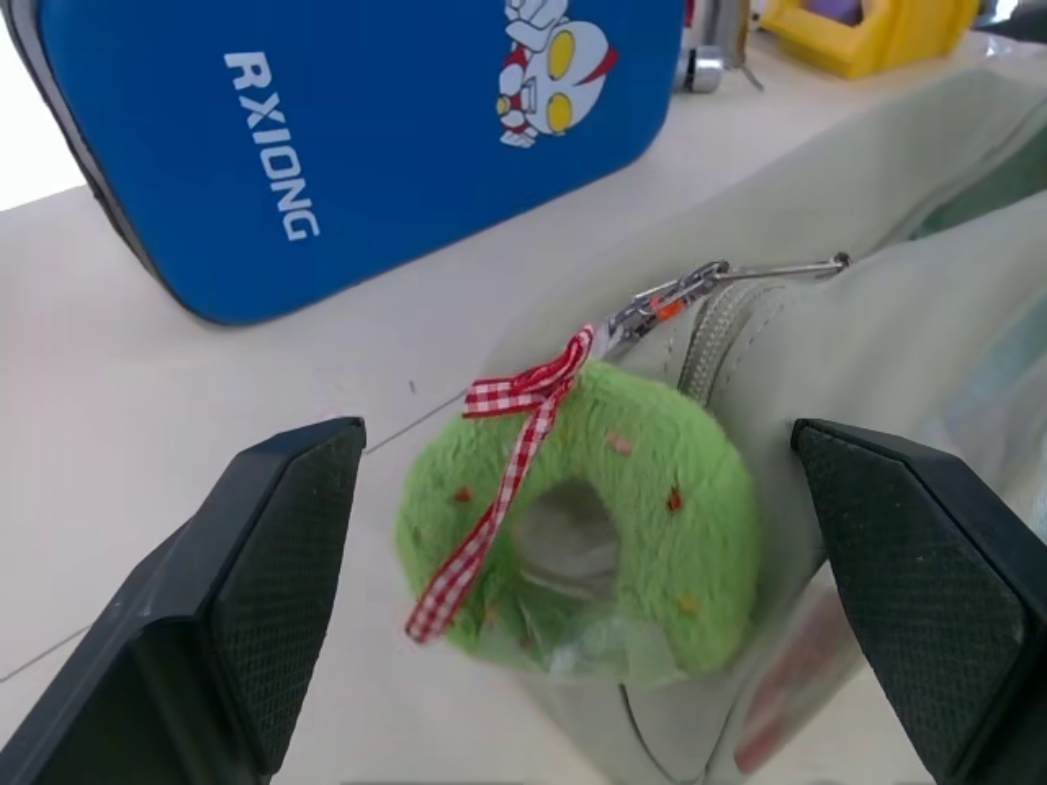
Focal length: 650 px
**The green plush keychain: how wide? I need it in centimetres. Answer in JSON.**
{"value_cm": 5.9}

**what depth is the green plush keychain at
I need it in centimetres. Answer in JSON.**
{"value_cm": 10.0}

